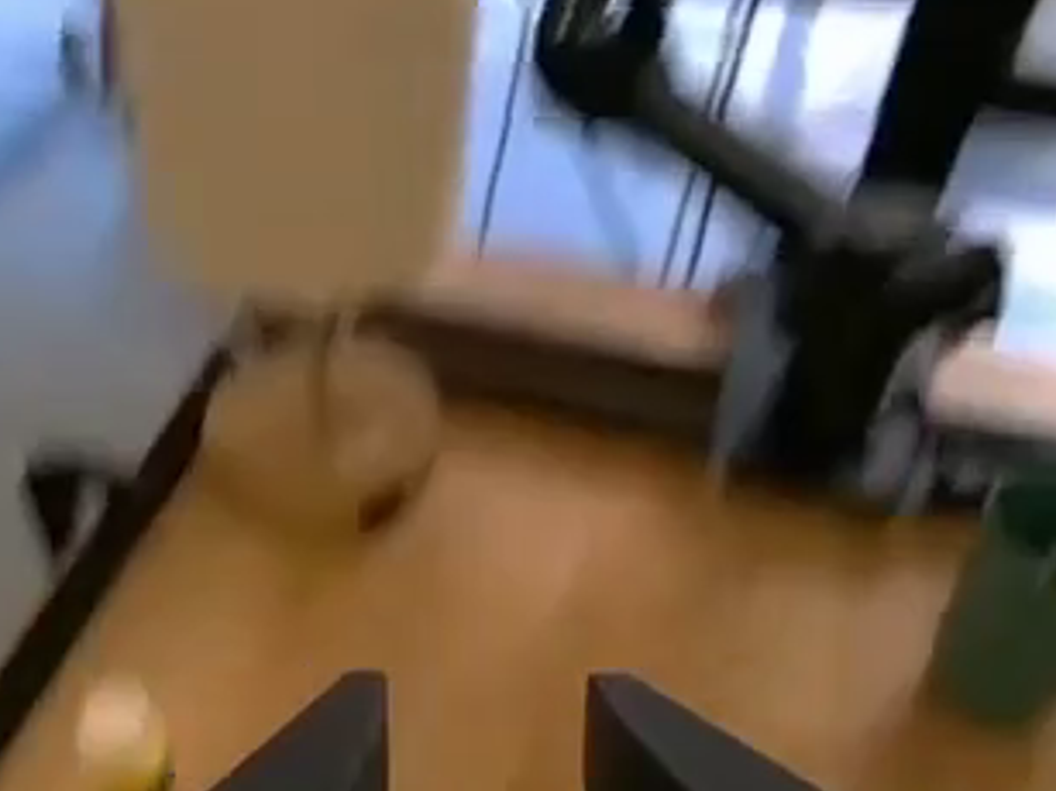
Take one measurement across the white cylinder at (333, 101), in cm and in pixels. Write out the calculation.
True span ≈ 14.2 cm
Opposite edges: (128, 101), (466, 101)
Apparent span = 466 − 128 = 338 px
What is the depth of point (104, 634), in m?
0.599
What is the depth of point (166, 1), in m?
0.419
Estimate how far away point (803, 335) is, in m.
0.601
